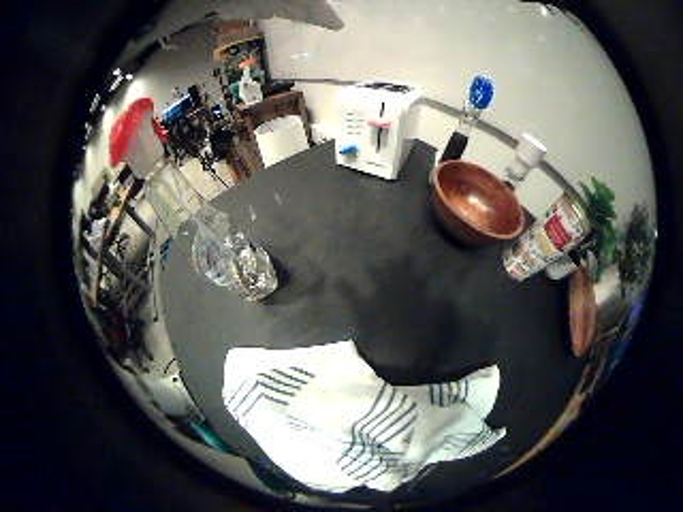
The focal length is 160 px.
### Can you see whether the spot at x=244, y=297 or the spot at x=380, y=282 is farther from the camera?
the spot at x=380, y=282

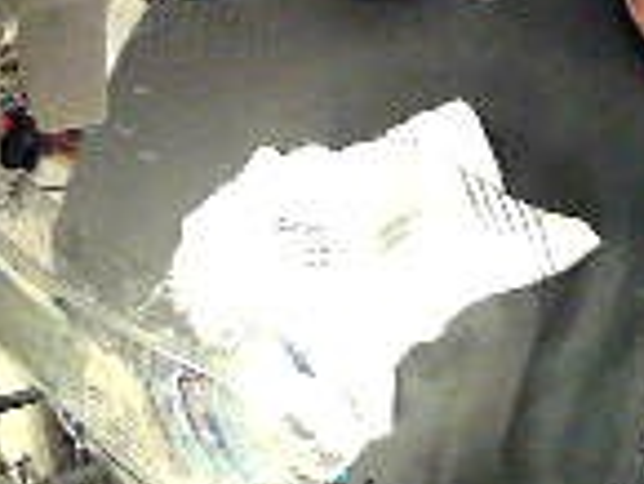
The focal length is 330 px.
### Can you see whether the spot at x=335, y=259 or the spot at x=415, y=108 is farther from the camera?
the spot at x=415, y=108

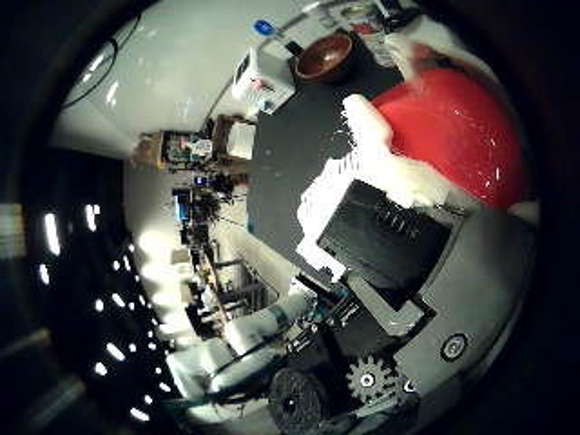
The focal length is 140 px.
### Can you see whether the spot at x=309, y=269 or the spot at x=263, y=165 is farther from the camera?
the spot at x=263, y=165

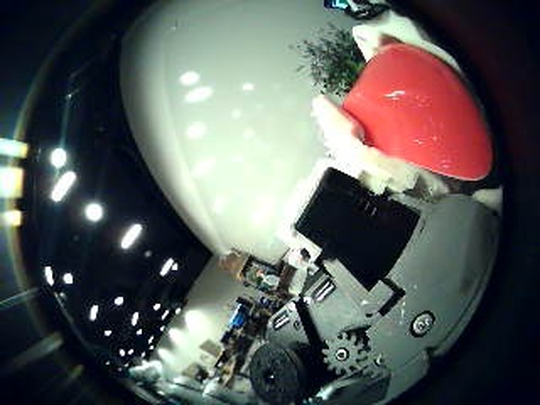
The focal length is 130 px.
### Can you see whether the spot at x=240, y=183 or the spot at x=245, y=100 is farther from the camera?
the spot at x=240, y=183

